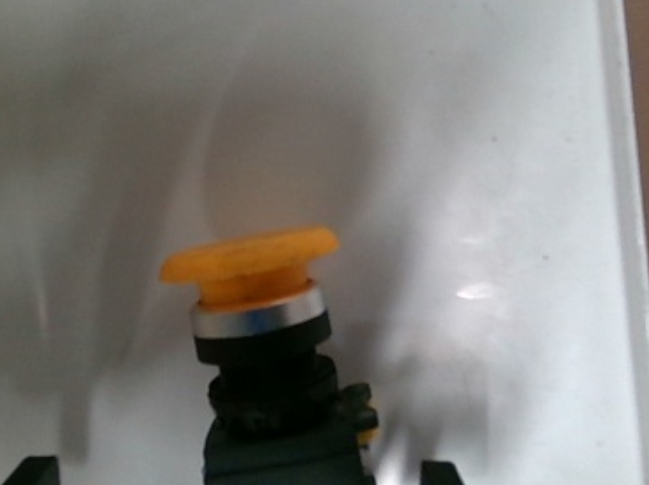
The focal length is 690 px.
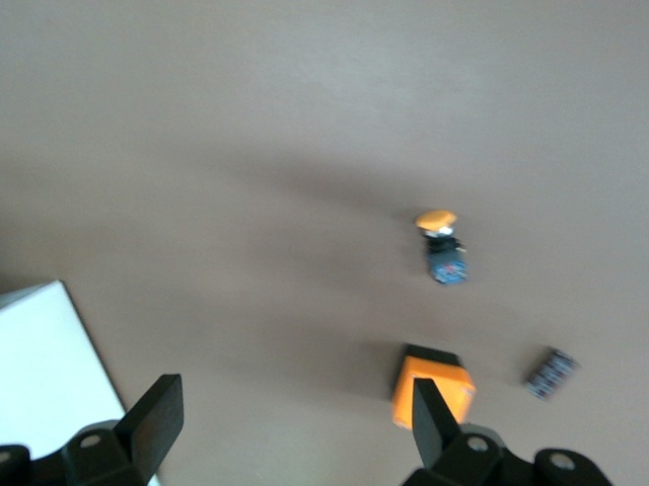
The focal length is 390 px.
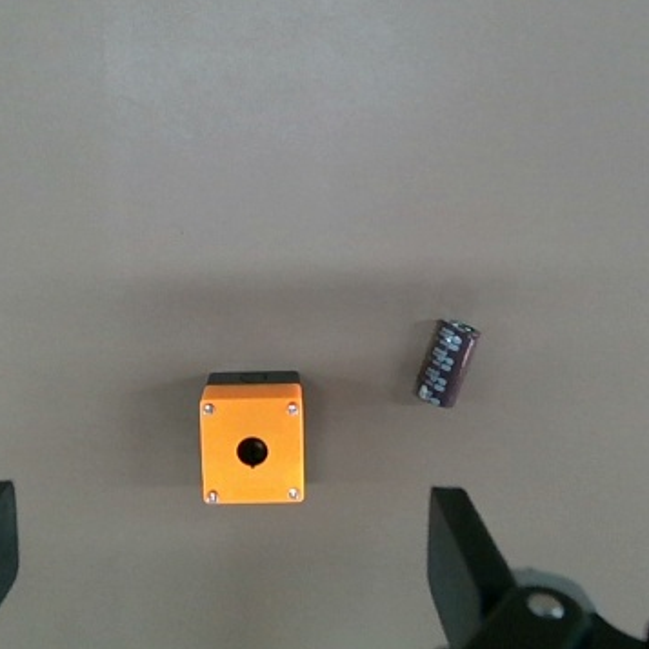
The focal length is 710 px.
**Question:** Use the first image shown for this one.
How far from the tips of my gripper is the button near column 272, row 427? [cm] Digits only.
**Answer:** 3.0

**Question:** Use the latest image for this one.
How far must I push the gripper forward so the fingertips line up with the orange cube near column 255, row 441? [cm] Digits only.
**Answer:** 33.3

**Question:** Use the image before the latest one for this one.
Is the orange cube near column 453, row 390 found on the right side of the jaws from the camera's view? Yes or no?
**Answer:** Yes.

